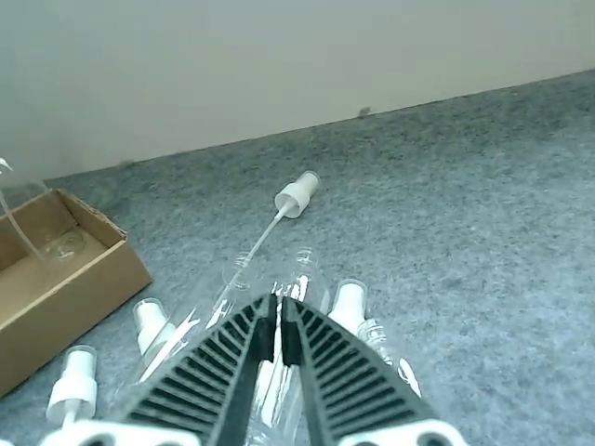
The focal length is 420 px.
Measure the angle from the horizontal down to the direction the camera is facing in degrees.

38

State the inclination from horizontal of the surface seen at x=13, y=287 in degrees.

2

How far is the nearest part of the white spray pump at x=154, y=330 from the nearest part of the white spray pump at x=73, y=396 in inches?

1.1

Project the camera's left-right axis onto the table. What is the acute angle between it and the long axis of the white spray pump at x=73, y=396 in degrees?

81

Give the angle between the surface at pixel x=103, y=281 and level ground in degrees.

86

